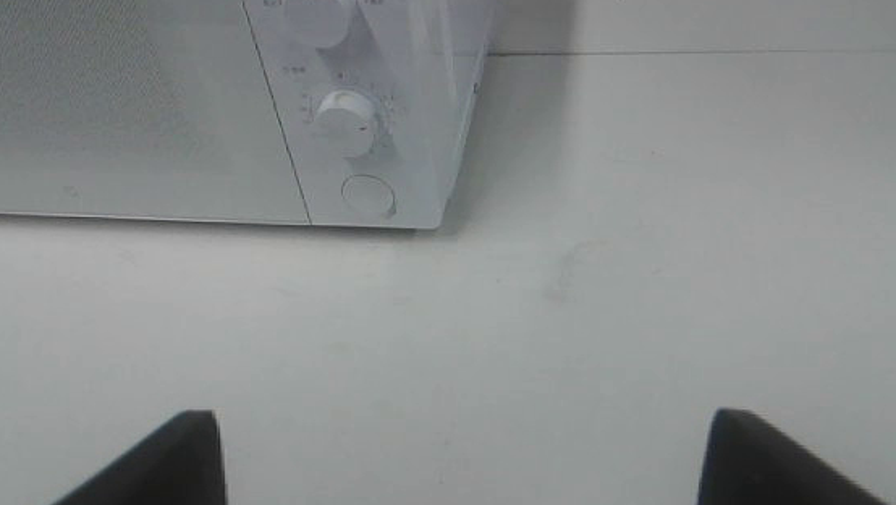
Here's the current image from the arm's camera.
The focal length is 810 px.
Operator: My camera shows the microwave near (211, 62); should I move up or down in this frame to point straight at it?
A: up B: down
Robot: A: up
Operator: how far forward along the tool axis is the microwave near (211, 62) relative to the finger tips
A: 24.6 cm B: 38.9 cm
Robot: B: 38.9 cm
